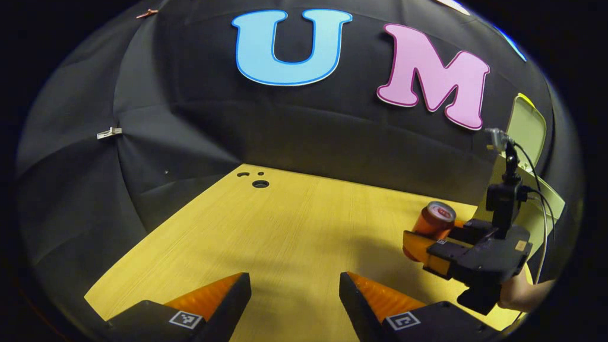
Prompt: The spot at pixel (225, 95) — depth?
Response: Around 51.6 cm.

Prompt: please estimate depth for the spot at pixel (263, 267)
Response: Depth: 29.7 cm.

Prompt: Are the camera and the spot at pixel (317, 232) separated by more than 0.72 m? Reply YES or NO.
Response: NO

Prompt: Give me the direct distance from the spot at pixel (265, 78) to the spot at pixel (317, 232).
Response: It comes to 48.0 cm.

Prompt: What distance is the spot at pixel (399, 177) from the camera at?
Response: Roughly 57.1 cm.

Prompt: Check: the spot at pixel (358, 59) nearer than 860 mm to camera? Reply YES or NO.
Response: YES

